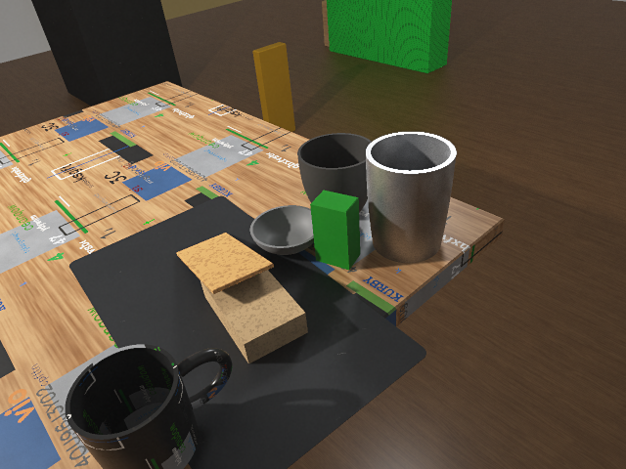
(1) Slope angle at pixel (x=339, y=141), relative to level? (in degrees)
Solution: 89°
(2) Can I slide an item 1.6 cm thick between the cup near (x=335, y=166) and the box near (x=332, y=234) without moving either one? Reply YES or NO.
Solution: YES
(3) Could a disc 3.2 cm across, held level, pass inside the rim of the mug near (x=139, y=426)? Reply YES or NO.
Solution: YES
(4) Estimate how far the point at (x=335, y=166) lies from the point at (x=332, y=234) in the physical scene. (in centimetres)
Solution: 15.3 cm
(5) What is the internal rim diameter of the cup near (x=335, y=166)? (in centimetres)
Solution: 8.4 cm
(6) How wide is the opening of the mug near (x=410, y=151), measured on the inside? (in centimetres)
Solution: 7.7 cm
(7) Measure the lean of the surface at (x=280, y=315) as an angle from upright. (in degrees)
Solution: 90°
